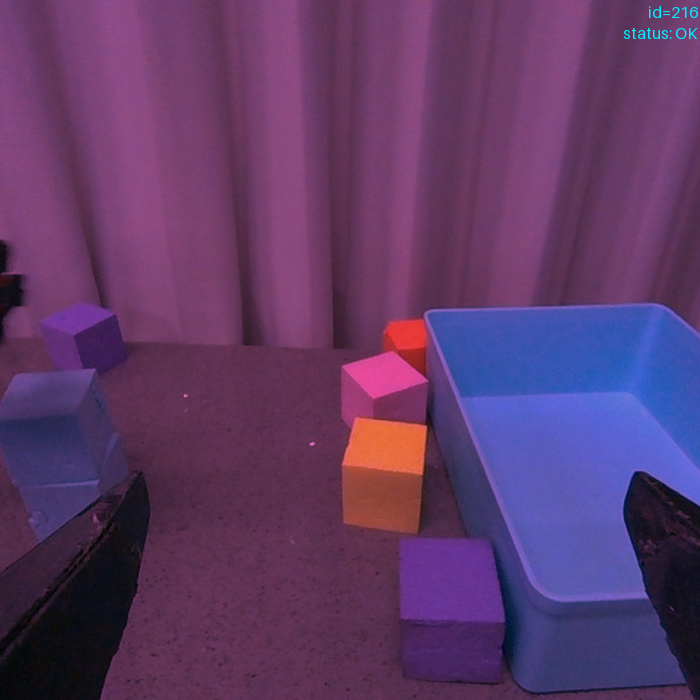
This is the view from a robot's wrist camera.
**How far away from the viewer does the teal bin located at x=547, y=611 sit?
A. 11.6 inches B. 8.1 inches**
A.

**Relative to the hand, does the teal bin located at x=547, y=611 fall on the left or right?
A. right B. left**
A.

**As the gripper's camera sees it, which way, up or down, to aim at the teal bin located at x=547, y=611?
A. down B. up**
A.

